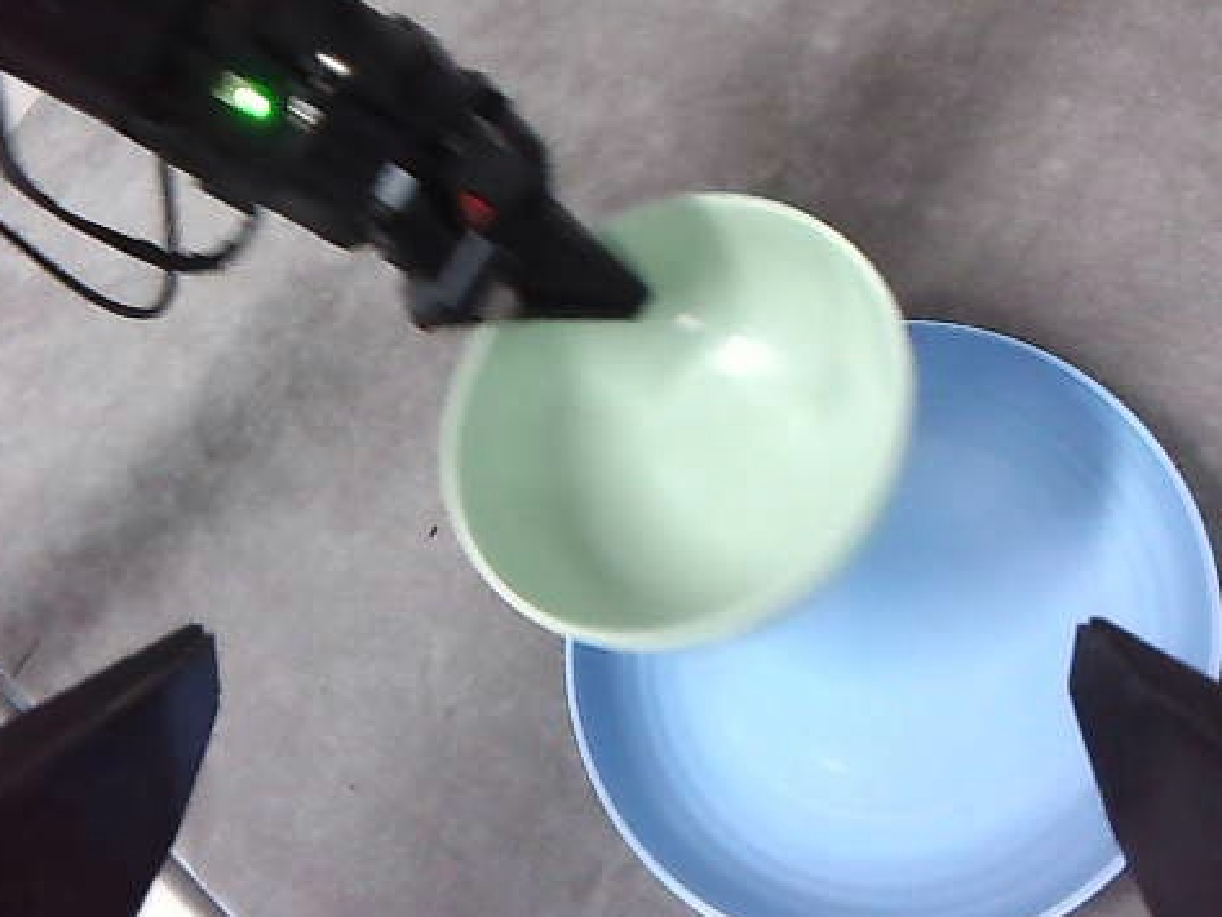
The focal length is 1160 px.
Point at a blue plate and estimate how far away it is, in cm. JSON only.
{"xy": [856, 778], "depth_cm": 35.3}
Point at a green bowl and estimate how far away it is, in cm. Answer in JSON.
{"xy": [665, 473], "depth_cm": 37.6}
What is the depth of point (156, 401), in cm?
57.7
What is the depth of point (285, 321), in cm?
56.6
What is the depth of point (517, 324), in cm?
36.2
